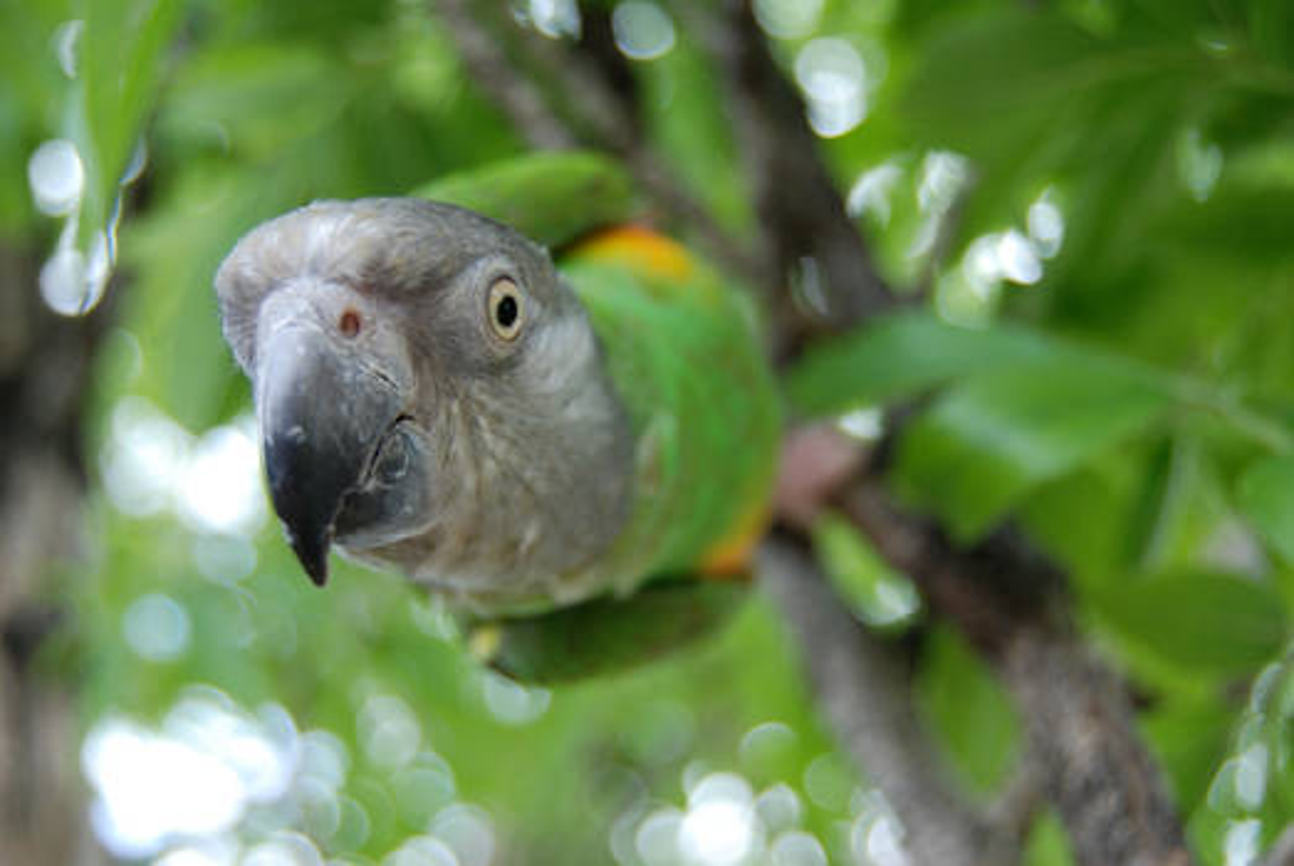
- Where along the depth axis is the green leaf at x=1020, y=434, counting from the camera?
a: 52 cm b: 24 cm c: 5 cm d: 11 cm
- b
- What's the distance to the parrot at x=513, y=404 from the camera position?
a: 39 cm b: 19 cm c: 170 cm d: 81 cm
- b
- Estimate the distance between the camera and point x=310, y=25.
a: 19 cm b: 44 cm c: 67 cm d: 29 cm
- d
- Length of the straight line joining the green leaf at x=1020, y=434 and the parrot at x=513, y=404?
a: 9 cm b: 28 cm c: 51 cm d: 16 cm
- a
